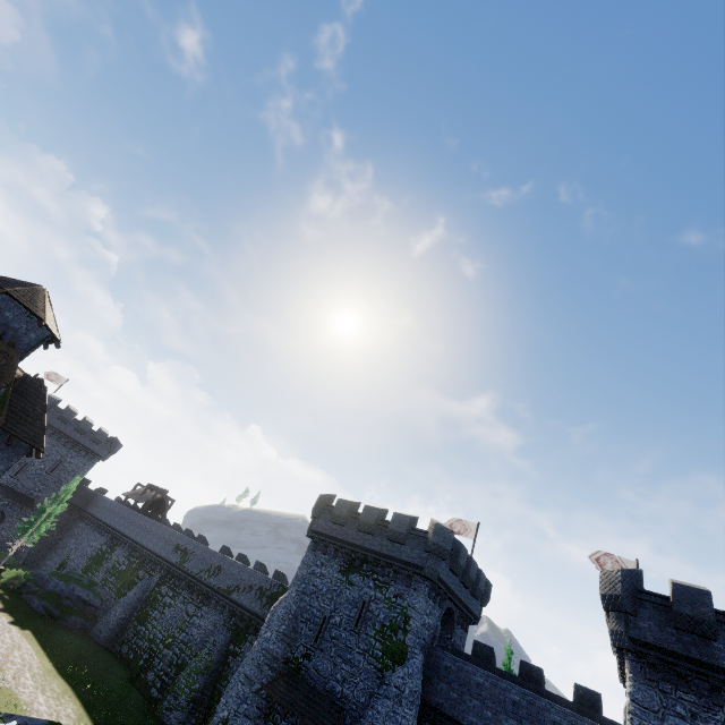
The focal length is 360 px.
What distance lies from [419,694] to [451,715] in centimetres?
215

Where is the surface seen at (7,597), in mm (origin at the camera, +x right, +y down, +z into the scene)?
(-31136, 20608, 31781)

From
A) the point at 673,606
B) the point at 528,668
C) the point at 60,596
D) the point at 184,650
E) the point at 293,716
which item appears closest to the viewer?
the point at 673,606

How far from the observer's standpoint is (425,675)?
21.3 m

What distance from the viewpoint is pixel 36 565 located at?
4794cm

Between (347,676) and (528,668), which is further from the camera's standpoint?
(528,668)

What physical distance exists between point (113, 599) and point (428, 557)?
1399 inches

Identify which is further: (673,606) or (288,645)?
(288,645)

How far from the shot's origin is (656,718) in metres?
14.8

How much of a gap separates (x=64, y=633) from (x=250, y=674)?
20.4 m

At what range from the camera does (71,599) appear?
3444 cm

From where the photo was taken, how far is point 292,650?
23.0 m

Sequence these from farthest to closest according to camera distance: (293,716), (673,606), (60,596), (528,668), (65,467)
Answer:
(65,467) > (60,596) > (528,668) > (293,716) > (673,606)

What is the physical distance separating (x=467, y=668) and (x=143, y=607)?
31.2m

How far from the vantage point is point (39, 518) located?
40.7 metres

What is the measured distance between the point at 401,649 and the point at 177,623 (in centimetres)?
2288

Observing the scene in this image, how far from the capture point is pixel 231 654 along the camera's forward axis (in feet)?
91.3

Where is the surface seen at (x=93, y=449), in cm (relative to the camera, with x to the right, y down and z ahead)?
(-3783, 1218, 5097)

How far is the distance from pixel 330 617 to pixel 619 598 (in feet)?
53.7

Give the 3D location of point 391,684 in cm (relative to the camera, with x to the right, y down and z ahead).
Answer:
(155, 1728, 1944)

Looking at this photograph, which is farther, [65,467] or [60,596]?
[65,467]

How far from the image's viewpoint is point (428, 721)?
2027 centimetres

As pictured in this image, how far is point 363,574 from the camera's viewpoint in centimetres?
2431
